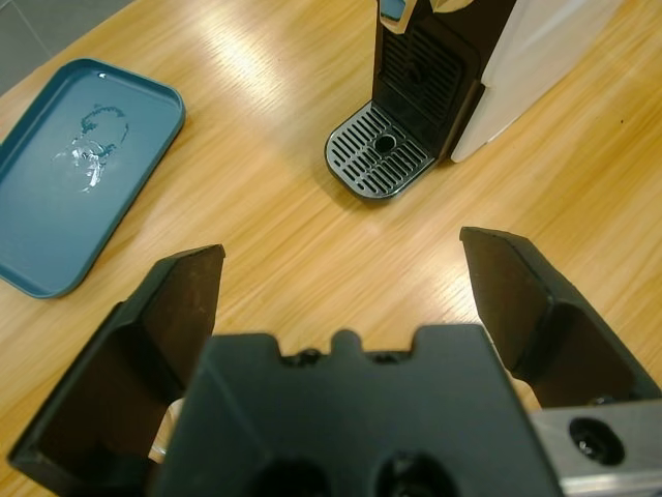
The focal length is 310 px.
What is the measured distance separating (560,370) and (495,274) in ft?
0.102

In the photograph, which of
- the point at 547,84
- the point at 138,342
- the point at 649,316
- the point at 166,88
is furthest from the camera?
the point at 166,88

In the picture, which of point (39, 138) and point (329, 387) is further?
point (39, 138)

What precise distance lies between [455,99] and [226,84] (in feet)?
0.809

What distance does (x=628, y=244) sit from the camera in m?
0.271

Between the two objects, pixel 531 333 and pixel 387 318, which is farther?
pixel 387 318

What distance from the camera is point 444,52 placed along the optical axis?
0.188 metres

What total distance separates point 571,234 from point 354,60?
0.277 m

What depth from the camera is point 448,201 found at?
28.8 cm

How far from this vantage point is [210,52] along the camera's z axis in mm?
339

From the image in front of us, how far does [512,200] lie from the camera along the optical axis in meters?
0.285

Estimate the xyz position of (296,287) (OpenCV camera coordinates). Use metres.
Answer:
(-0.037, 0.017, 0.275)

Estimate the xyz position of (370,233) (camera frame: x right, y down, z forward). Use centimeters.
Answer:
(3.0, -3.2, 28.4)

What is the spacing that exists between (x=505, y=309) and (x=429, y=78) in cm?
18.9

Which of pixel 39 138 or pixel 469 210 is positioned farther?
pixel 39 138

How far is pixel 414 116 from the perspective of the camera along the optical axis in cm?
25.6

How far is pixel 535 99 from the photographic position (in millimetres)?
296

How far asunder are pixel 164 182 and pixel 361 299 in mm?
225

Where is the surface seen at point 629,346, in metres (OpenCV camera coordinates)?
(0.243, 0.065, 0.251)

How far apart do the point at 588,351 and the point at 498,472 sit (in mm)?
47

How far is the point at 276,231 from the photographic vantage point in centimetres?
28.8

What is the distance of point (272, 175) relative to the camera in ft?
0.989

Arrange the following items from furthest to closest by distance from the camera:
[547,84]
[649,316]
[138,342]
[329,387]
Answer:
[547,84]
[649,316]
[138,342]
[329,387]
